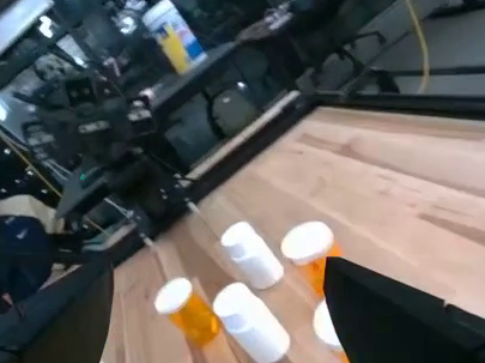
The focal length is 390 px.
<question>What's the minimum gripper opening that fits around the white cap near (307, 243)?
(A) 0.085 m
(B) 0.046 m</question>
<answer>B</answer>
<question>I'd like the real length of the white bottle near (254, 327), please.
(A) 0.051 m
(B) 0.122 m
(C) 0.079 m</question>
<answer>C</answer>
<question>Jaw opening for the white bottle near (254, 327)?
(A) 0.026 m
(B) 0.039 m</question>
<answer>B</answer>
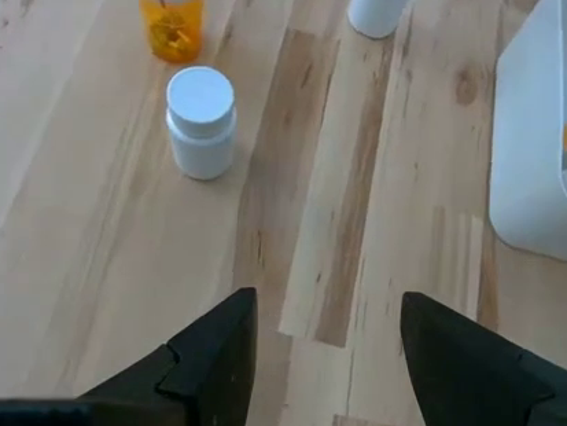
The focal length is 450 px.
<question>What's the minimum gripper opening that fits around the small white bottle near (202, 116)?
(A) 0.038 m
(B) 0.083 m</question>
<answer>A</answer>
